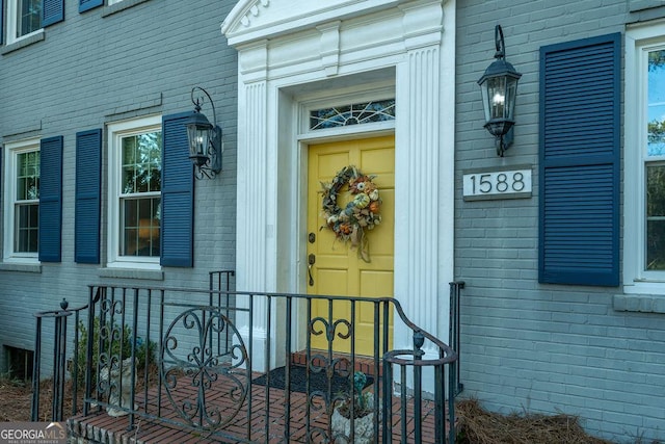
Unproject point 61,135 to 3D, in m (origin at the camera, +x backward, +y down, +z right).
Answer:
(-5.73, -1.09, -3.42)

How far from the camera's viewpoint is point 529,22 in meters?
3.15

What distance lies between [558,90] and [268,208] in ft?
8.05

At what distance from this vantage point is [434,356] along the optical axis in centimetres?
324

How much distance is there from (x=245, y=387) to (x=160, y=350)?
0.61 metres

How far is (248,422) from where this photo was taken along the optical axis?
2639mm

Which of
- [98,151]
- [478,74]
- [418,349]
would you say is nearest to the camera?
[418,349]

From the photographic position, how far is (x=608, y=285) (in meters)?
2.85

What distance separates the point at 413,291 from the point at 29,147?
19.0 feet

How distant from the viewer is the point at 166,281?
15.5 feet

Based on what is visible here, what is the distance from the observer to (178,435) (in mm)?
2904

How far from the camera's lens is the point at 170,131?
4715mm

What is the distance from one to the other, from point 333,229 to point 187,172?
1.67 metres

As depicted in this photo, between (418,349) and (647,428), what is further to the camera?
(647,428)

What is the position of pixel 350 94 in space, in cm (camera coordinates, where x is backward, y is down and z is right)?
(-406, -115, 16)

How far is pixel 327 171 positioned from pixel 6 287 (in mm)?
5107

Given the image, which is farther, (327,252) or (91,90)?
(91,90)

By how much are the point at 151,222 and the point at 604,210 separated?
4.35m

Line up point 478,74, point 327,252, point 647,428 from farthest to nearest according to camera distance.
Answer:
point 327,252 > point 478,74 > point 647,428

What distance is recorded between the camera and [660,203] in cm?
288

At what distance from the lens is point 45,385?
511 centimetres

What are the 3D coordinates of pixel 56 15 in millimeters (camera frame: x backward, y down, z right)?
(-5855, -2674, -3568)

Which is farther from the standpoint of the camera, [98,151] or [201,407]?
[98,151]
